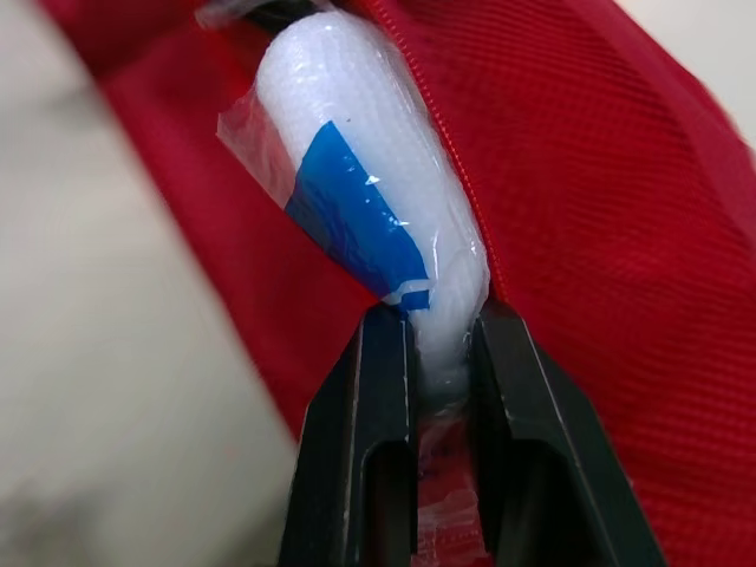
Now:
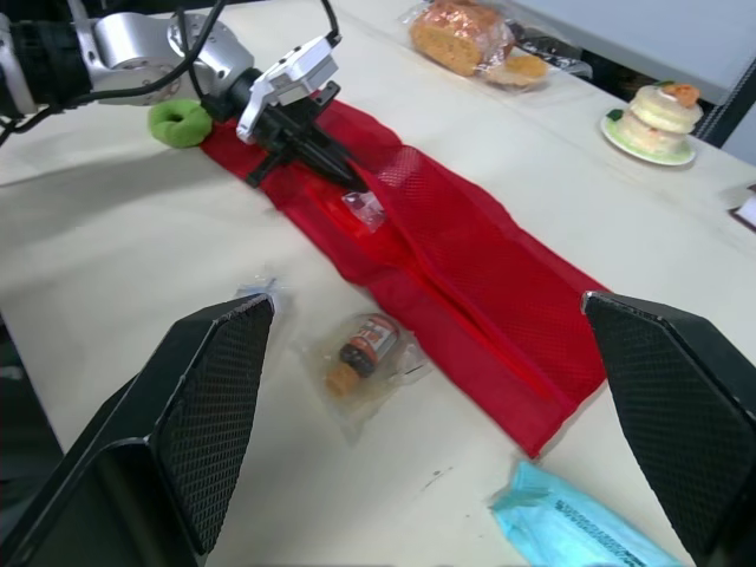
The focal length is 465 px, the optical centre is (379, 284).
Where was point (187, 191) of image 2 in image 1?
out of view
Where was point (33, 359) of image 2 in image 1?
out of view
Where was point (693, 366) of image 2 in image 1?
on the gripper
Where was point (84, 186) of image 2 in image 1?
out of view
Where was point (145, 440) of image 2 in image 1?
on the gripper
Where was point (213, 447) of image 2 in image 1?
on the gripper
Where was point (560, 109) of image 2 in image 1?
out of view
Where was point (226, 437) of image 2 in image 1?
on the gripper
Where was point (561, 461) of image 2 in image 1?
out of view
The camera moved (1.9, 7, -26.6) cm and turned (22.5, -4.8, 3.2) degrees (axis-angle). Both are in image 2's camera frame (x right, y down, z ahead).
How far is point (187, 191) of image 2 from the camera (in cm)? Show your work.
In image 1: out of view, so can't triangulate
Estimated depth ≈ 42.6 cm
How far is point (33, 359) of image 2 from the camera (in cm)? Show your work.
In image 1: out of view, so can't triangulate
Estimated depth ≈ 30.0 cm
